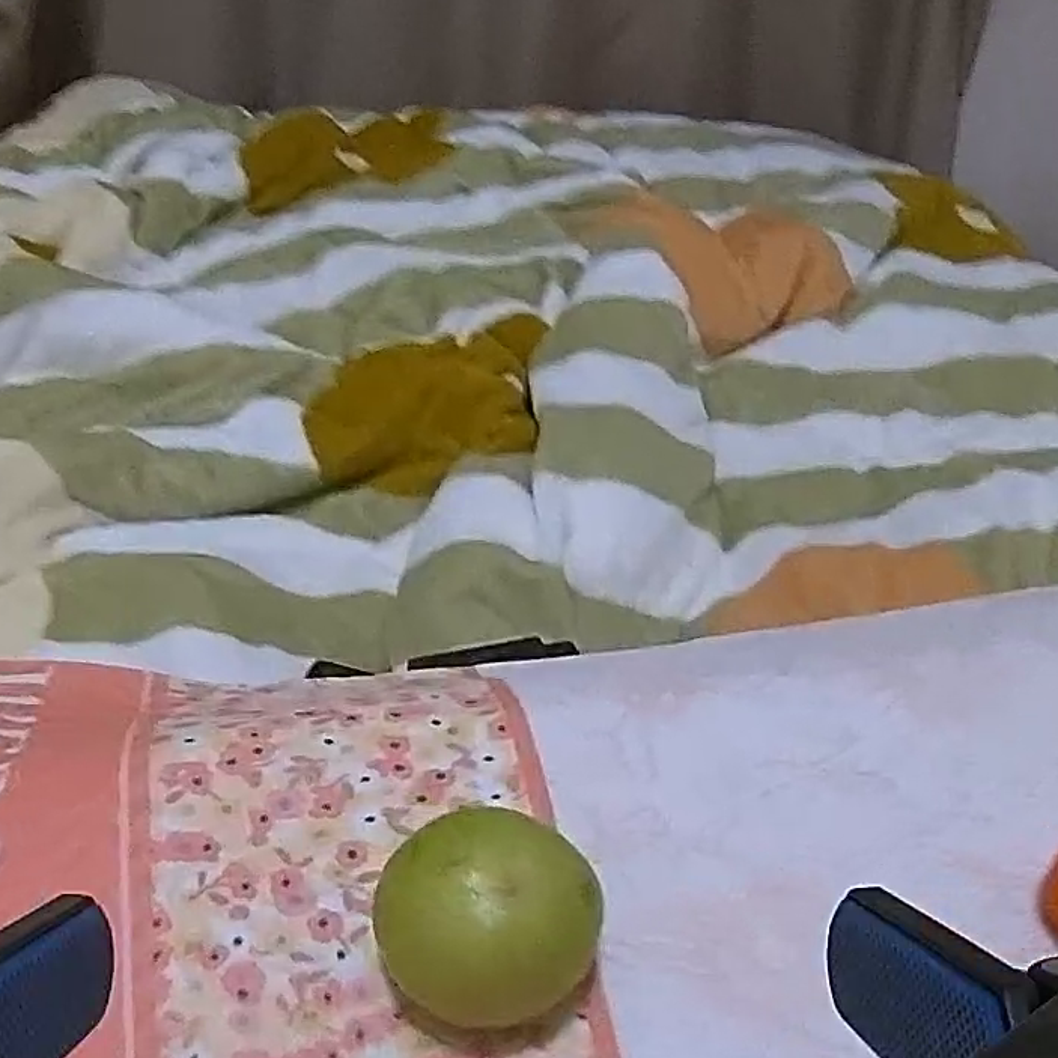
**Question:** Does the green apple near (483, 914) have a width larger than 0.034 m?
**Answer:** Yes.

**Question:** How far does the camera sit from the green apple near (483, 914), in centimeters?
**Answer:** The z-distance from the camera to the green apple near (483, 914) is 23.8 cm.

